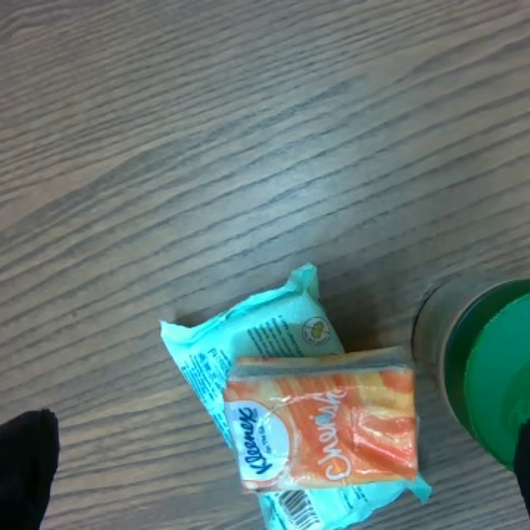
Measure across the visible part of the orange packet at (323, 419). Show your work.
Real span ≈ 6.8 cm
Opposite edges: (230, 426), (414, 414)
Span in the image = √((414 − 230)² + (426 − 414)²) = 184 px
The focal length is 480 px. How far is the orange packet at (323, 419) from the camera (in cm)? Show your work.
Distance from the camera = focal length × real span ÷ span in the image = 480 × 6.8 ÷ 184 = 17.7 cm
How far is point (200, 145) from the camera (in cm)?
24.0
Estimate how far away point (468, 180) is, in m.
0.232
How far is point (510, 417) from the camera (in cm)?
15.2
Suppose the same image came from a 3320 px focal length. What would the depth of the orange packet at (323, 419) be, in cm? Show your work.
Distance from the camera = focal length × real span ÷ span in the image = 3320 × 6.8 ÷ 184 = 122.7 cm
